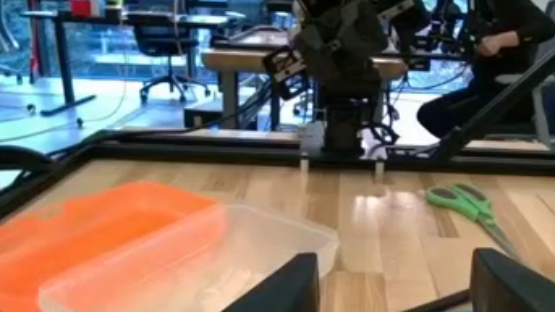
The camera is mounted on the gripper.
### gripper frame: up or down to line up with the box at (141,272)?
down

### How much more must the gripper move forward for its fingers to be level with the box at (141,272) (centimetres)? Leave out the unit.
29.4

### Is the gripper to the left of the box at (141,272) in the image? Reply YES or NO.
NO

